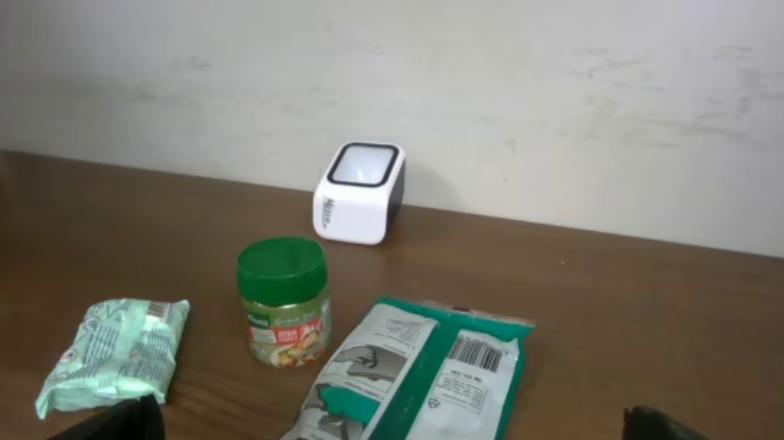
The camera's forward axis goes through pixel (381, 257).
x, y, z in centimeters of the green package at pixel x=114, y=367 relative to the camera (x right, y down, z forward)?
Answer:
(-18.2, 7.4, 31.7)
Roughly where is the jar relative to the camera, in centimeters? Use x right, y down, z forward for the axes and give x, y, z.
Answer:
(-7.3, 0.3, 34.0)
